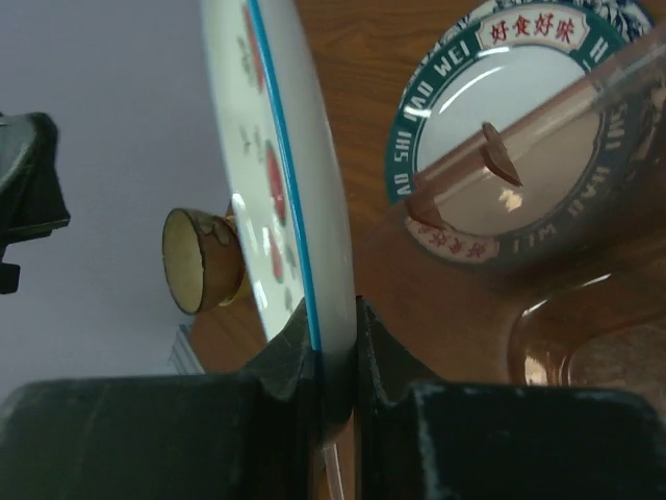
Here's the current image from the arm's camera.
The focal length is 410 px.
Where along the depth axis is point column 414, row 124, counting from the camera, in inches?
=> 14.7 inches.
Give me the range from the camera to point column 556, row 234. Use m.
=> 0.287 meters.
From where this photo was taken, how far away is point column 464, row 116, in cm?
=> I'd say 35.0 centimeters.
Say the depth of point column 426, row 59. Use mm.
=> About 369 millimeters.
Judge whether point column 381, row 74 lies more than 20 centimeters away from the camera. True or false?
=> true
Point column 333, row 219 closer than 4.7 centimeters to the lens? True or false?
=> false
